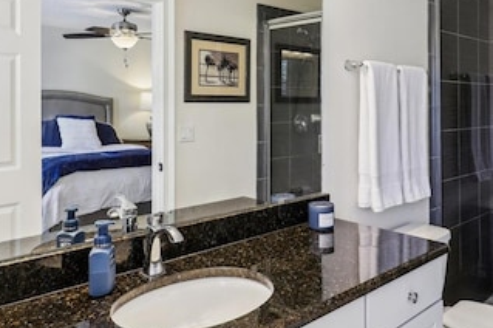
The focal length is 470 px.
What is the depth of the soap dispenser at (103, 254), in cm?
112.2
